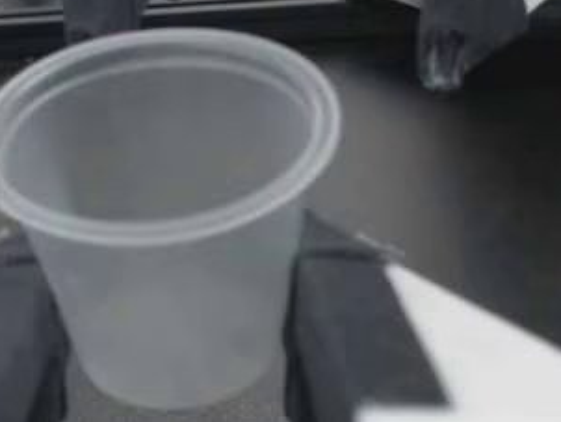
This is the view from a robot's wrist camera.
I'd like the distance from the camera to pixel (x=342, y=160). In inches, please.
around 19.5 inches
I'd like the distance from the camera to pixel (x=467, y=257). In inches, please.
around 16.8 inches
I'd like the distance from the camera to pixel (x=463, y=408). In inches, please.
around 2.9 inches
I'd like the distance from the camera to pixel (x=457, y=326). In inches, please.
around 3.4 inches
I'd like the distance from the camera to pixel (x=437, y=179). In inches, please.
around 18.8 inches
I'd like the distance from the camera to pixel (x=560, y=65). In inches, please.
around 21.7 inches
